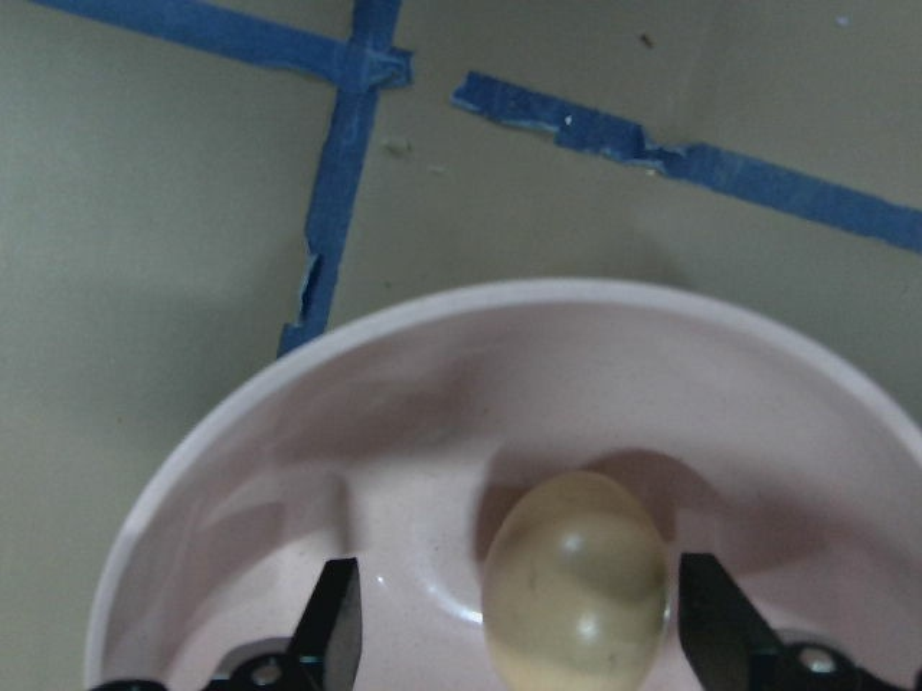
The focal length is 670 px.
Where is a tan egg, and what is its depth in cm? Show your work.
Position in the image: (576, 577)
Opposite edges: (483, 580), (669, 580)
Size in the image = 669 − 483 = 186 px
Actual size ≈ 4.1 cm
Depth = focal length × actual size ÷ size in the image = 670 × 4.1 ÷ 186 = 14.8 cm
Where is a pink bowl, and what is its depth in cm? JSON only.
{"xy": [290, 434], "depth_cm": 15.4}
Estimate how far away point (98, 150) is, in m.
0.150
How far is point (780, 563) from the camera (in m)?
0.156
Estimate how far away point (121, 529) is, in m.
0.167
